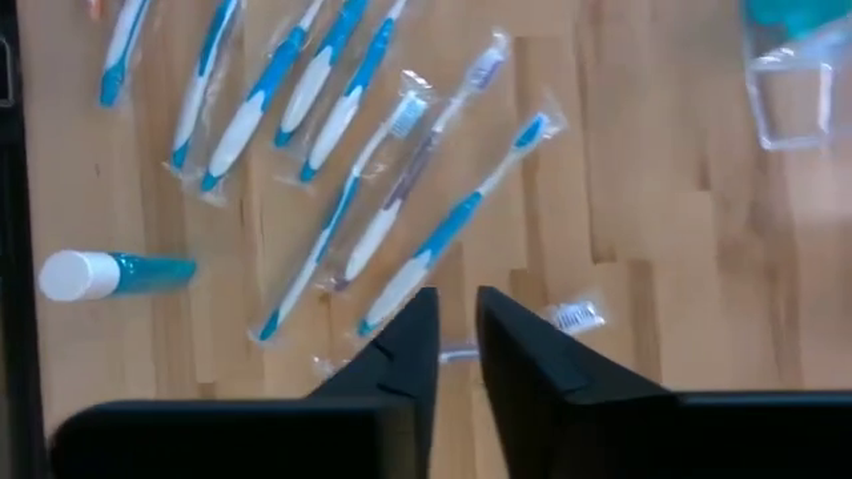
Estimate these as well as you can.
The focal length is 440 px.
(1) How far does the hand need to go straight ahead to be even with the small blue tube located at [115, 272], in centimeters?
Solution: 9.0
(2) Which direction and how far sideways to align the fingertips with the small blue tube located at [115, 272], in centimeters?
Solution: 15.8 to the left
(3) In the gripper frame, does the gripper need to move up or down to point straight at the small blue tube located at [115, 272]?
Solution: down
